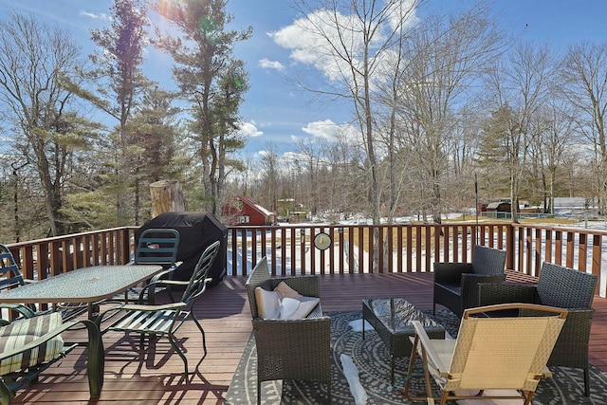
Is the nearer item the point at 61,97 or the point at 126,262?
the point at 126,262

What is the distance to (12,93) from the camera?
36.6ft

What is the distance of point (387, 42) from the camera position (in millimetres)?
5672

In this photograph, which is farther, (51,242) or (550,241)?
(550,241)

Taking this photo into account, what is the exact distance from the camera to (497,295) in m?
2.39

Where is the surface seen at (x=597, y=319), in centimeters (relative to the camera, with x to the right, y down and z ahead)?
(305, 121, 297)

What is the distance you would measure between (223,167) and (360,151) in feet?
19.9

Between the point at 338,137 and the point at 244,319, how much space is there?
6076 mm

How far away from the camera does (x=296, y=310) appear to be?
2.26 meters

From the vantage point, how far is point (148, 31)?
412 inches

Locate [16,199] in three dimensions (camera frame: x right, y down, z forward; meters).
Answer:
(-11.81, -0.12, 11.80)

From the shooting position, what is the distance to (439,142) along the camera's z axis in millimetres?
7047

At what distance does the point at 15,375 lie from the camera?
165cm

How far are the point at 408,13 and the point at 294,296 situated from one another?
567 cm

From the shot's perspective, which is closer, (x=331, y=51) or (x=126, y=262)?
(x=126, y=262)

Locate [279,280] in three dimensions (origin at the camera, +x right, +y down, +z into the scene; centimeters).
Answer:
(-23, 73, 270)

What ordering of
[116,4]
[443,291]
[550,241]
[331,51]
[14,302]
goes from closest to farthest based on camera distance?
1. [14,302]
2. [443,291]
3. [550,241]
4. [331,51]
5. [116,4]

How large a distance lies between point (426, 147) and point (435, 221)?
2.33 meters

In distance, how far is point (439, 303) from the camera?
314 centimetres

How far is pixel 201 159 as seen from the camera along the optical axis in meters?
11.3

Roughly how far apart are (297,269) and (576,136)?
59.7ft

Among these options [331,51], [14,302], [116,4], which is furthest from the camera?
[116,4]

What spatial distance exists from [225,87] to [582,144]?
18558 mm
